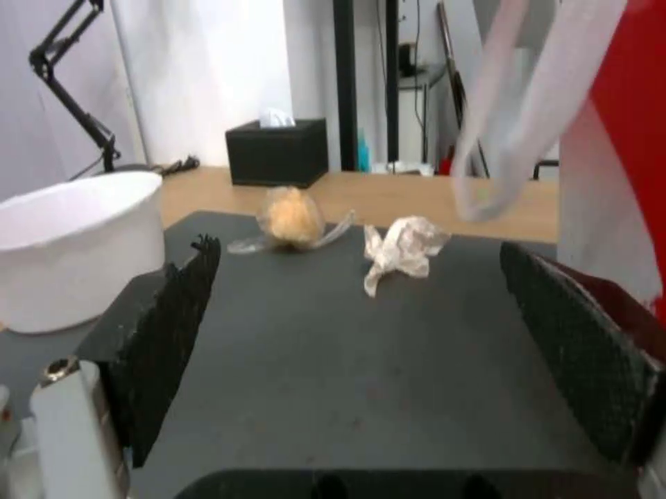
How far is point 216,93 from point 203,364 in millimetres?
714

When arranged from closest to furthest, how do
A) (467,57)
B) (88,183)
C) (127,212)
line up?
(127,212)
(88,183)
(467,57)

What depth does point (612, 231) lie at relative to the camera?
6.16 inches

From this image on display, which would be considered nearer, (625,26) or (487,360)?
(625,26)

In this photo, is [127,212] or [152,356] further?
[127,212]

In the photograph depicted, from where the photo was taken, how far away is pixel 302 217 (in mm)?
486

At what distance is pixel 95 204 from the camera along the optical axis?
540 mm

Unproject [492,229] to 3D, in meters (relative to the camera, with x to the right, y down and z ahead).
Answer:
(0.236, -0.020, 0.504)

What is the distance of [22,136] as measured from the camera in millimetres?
1083

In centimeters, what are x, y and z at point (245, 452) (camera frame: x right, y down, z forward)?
(-6.7, 11.7, 25.8)

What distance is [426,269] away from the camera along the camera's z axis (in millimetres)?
421

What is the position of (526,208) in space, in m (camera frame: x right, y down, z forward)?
(0.318, -0.049, 0.555)

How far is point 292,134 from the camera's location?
0.712 meters

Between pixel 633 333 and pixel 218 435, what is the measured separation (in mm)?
273

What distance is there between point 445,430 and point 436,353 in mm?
70

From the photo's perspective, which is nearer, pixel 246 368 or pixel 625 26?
pixel 625 26

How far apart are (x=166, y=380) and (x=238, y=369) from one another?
0.251 m

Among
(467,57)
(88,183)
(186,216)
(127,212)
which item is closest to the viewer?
(127,212)

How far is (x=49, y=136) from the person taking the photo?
1149 millimetres

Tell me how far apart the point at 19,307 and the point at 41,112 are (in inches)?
41.25

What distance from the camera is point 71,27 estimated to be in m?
0.899

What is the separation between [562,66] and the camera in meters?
0.134

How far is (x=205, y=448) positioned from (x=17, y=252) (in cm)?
25.9
